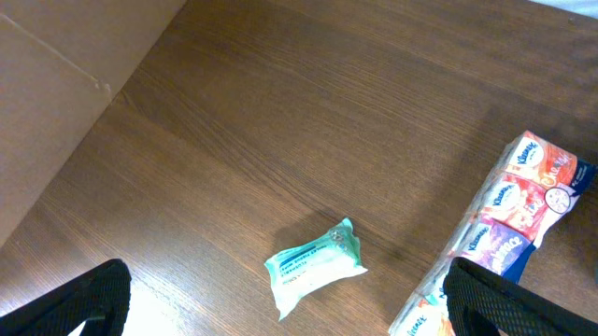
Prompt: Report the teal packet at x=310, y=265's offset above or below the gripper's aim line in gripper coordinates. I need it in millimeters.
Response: down by 173 mm

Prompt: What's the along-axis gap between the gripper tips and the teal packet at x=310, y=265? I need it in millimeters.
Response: 185 mm

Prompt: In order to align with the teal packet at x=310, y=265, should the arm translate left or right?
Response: right

